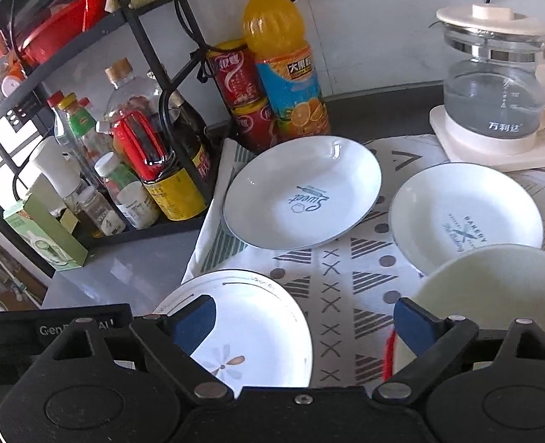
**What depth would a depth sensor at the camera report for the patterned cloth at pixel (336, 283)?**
12.4in

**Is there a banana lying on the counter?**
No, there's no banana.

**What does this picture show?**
My black gripper is over a kitchen counter where white plates rest on a patterned cloth, with a black rack of bottles on the left and a clear glass container at the back right.

